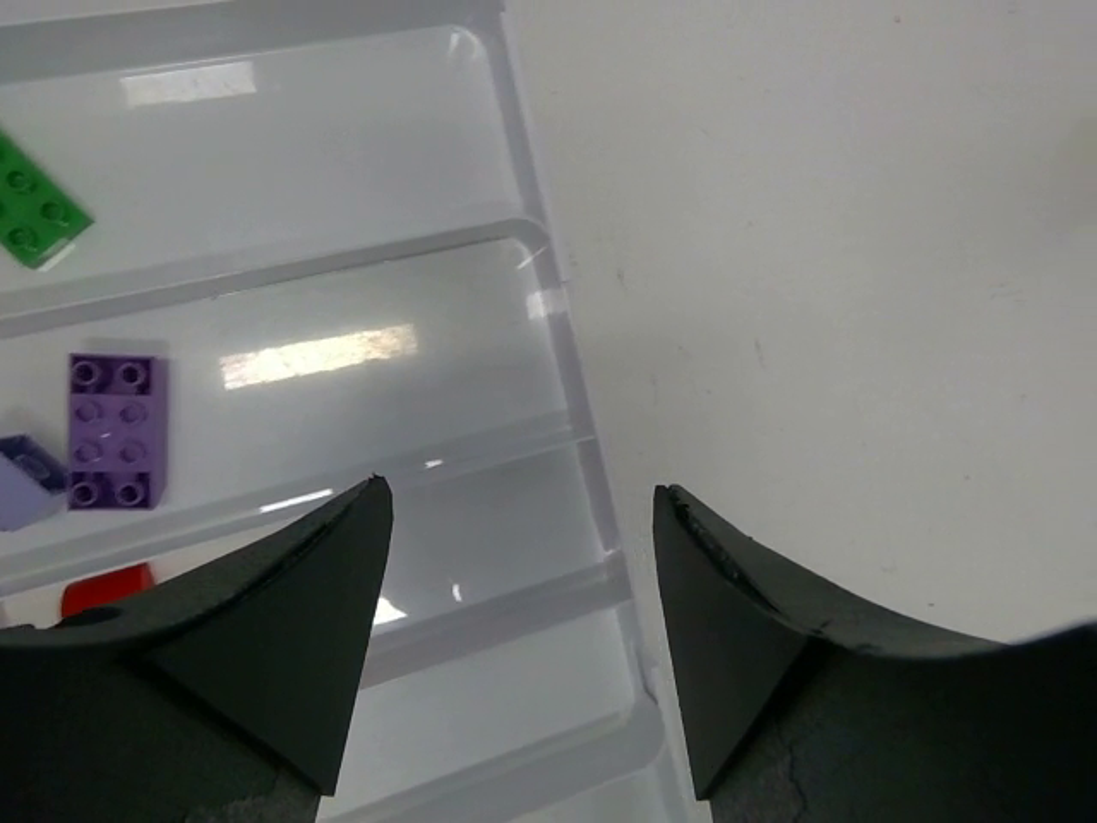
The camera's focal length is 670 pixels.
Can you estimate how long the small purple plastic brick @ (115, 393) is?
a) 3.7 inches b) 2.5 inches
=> b
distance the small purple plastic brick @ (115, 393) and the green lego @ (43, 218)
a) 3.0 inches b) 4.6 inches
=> a
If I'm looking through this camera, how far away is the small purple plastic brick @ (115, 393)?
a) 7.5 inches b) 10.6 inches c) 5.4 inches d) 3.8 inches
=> b
